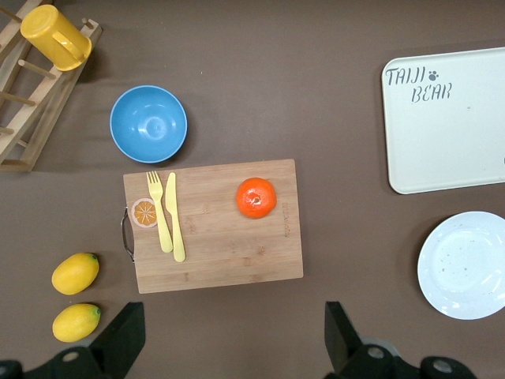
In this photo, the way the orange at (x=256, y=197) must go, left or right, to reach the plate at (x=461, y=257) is right.
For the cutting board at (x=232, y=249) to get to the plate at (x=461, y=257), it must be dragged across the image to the right.
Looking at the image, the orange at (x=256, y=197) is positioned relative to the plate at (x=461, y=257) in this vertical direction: up.
